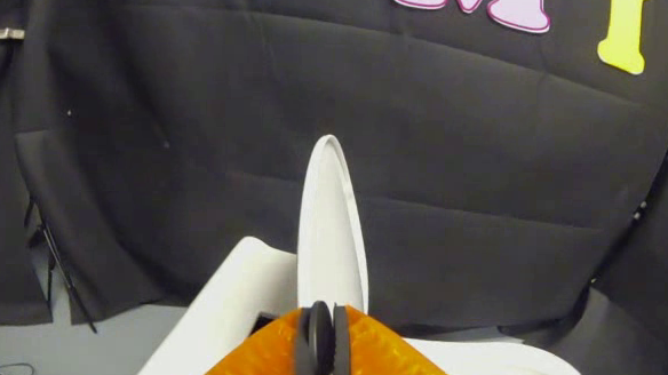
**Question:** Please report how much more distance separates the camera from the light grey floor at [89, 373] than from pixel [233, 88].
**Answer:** Approximately 0.209 m

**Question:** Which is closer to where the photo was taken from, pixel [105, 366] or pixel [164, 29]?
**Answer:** Pixel [164, 29]

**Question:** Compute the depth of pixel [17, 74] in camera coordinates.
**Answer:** Approximately 0.660 m

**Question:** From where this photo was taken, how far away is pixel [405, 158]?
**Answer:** Approximately 0.806 m

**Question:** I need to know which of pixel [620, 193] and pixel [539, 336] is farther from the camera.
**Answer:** Pixel [539, 336]

